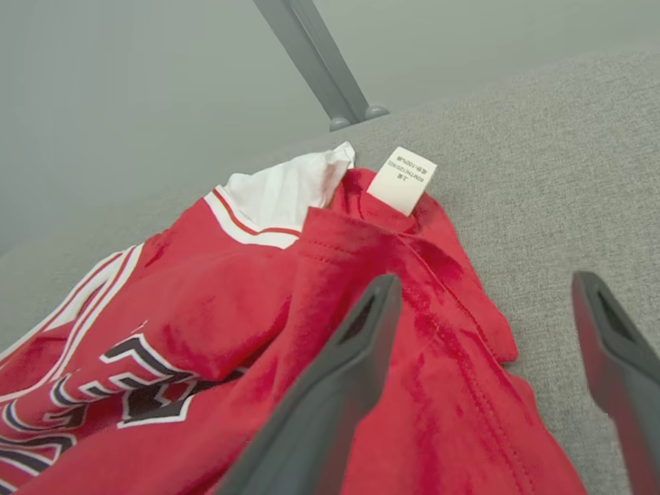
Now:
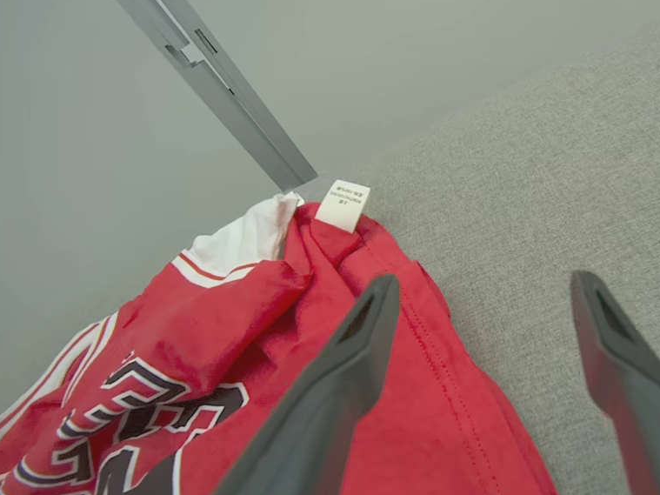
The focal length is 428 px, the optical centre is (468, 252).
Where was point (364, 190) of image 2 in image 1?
[429, 167]
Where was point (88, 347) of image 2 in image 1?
[105, 282]
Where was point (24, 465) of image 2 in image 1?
[21, 428]
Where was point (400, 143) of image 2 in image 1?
[471, 99]
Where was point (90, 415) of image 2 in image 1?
[84, 389]
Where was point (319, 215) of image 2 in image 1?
[372, 188]
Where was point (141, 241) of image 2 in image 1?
[182, 149]
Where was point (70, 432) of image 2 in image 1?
[63, 400]
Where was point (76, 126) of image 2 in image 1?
[123, 17]
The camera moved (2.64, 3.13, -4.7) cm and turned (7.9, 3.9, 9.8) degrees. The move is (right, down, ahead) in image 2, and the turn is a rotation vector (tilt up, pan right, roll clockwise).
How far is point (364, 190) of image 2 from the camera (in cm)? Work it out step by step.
Same point in image 1: (429, 167)
Lens distortion: small
With the camera's turn undone = (429, 167) rotated by (-7.9, -3.9, -9.8) degrees = (392, 237)
Parallax in y = 237 - 190 = 47 px
Pixels from centre = 237 - 252 = -15 px
Depth = (focal length * move down - pixels from centre * move ahead) / parallax = (428 * 3.13 - (-15) * (-4.7)) / 47 = (1339.64 - 70.5) / 47 = 1269.14 / 47 = 27.0 cm
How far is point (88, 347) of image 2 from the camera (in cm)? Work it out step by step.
Same point in image 1: (105, 282)
Lens distortion: too large to triangulate
Depth by eye ≈ 31.6 cm
